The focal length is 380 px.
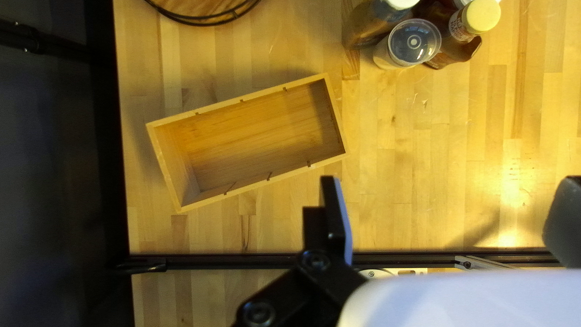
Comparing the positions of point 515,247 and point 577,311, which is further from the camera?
point 515,247

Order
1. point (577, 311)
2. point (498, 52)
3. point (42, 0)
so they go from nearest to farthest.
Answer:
point (577, 311) < point (498, 52) < point (42, 0)

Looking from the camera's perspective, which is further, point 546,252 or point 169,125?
point 546,252

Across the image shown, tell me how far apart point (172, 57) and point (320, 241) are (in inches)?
21.71

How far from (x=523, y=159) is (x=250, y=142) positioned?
0.433 m

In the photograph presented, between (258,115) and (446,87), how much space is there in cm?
29.6

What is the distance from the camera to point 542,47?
0.582 metres

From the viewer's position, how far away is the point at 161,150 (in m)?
0.499

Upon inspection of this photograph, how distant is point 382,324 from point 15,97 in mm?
700

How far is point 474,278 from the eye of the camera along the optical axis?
79 millimetres

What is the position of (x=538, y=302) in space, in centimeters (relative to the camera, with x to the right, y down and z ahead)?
(4.8, 2.7, 7.3)

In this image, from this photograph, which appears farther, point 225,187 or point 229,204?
point 229,204

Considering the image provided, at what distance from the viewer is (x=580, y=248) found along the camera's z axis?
0.133 metres

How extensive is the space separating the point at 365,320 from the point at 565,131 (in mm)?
675

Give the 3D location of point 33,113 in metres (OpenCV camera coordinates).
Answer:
(-0.426, -0.082, 0.624)

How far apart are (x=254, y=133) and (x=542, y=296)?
0.541m

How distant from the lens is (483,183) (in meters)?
0.610

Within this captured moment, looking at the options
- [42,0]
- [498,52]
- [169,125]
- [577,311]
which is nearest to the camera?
[577,311]

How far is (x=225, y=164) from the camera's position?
23.88 inches

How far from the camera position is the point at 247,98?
516 millimetres

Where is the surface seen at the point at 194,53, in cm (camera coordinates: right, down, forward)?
(-15.1, -17.3, 59.4)

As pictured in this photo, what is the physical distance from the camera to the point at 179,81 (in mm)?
600

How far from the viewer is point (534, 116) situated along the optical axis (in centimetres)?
59.5
